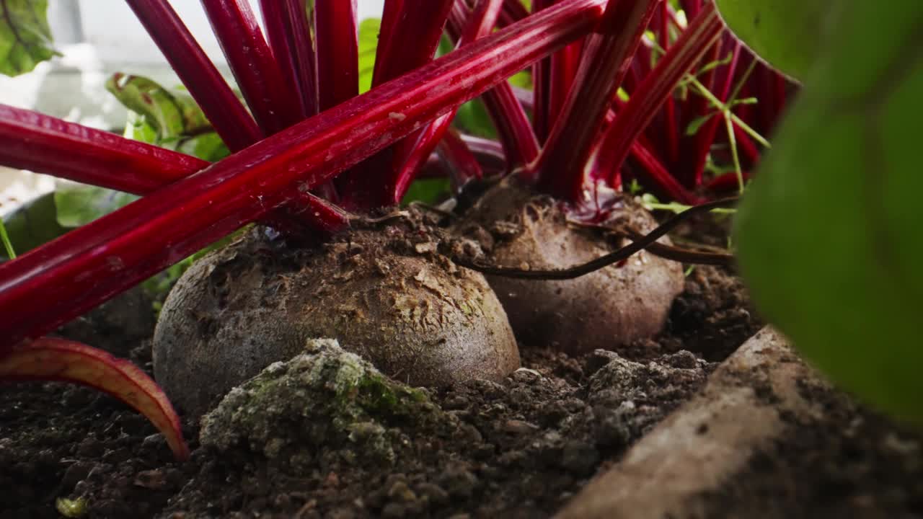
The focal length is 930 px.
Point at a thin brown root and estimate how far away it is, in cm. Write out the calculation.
Pixel: (607, 258)
Edges: (452, 260), (735, 202)
Size in pixels = √((735 - 452)² + (260 - 202)²) = 289 px
Real size ≈ 6.4 cm
Distance = focal length × real size / size in pixels = 930 × 6.4 / 289 = 20.6 cm
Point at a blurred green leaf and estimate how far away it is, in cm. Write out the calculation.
Pixel: (166, 117)
Edges: (108, 81), (225, 156)
Size in pixels = √((225 - 108)² + (156 - 81)²) = 139 px
Real size ≈ 5.2 cm
Distance = focal length × real size / size in pixels = 930 × 5.2 / 139 = 34.8 cm
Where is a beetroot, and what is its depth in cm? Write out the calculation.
Pixel: (565, 247)
Edges: (467, 213), (663, 324)
Size in pixels = √((663 - 467)² + (324 - 213)²) = 225 px
Real size ≈ 6.7 cm
Distance = focal length × real size / size in pixels = 930 × 6.7 / 225 = 27.7 cm
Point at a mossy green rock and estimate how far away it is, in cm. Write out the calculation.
Pixel: (319, 411)
Edges: (202, 418), (435, 406)
Size in pixels = √((435 - 202)² + (418 - 406)²) = 233 px
Real size ≈ 4.6 cm
Distance = focal length × real size / size in pixels = 930 × 4.6 / 233 = 18.4 cm
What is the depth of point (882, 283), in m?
0.123
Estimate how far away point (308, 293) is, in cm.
21.5
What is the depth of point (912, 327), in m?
0.122
